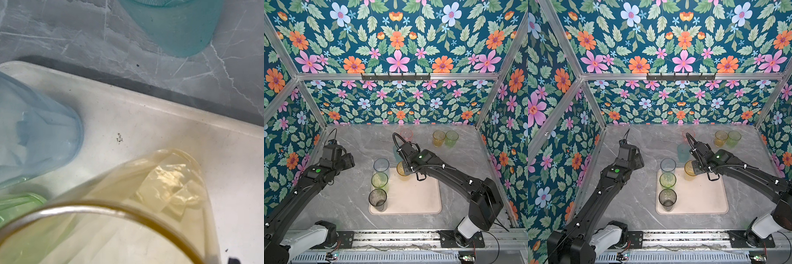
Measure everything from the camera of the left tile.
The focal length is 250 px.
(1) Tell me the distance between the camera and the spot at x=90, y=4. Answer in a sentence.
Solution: By my estimate, the spot at x=90, y=4 is 27.2 centimeters from the camera.
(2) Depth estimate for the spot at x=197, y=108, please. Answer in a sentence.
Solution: From the viewpoint of this photo, the spot at x=197, y=108 is 23.8 centimeters away.
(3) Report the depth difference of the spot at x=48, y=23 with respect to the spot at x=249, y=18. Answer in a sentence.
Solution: How much farther the spot at x=48, y=23 is than the spot at x=249, y=18 from the camera: 5.7 centimeters.
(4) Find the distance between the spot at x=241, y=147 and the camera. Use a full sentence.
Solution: The distance between the camera and the spot at x=241, y=147 comes out to 22.0 centimeters.
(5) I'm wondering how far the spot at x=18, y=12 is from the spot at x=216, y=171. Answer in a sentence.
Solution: The actual distance between the spot at x=216, y=171 and the spot at x=18, y=12 is close to 23.9 centimeters.
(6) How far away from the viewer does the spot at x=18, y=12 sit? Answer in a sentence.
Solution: The picture puts the spot at x=18, y=12 at a depth of 29.1 centimeters.
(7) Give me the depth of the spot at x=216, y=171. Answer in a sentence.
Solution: The estimated depth of the spot at x=216, y=171 from the camera is 22.7 centimeters.
